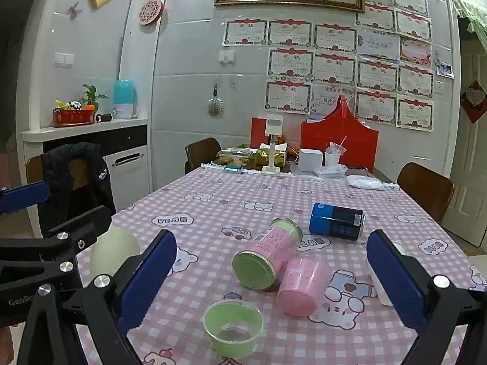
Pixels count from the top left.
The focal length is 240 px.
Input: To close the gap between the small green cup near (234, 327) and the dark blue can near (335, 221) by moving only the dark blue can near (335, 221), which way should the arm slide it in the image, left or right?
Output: left
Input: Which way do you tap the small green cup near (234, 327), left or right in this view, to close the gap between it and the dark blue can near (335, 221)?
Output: right
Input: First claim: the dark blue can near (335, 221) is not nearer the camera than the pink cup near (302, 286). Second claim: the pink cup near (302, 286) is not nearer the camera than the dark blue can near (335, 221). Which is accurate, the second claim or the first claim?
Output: the first claim
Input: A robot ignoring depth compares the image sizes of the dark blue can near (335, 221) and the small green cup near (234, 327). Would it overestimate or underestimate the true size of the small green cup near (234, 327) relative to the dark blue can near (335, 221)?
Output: overestimate
